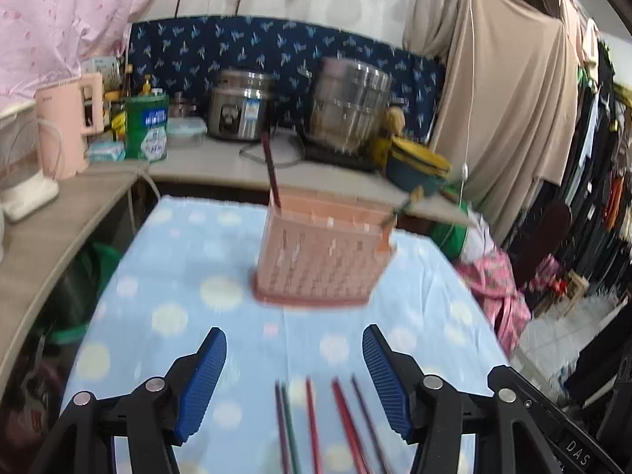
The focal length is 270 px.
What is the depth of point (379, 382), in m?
0.09
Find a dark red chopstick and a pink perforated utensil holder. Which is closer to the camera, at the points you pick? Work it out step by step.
Dark red chopstick: pixel (278, 405), depth ≈ 26.5 cm
Pink perforated utensil holder: pixel (327, 249), depth ≈ 32.8 cm
Depths: 26.5 < 32.8
Answer: dark red chopstick
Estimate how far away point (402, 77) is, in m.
0.95
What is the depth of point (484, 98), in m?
0.85
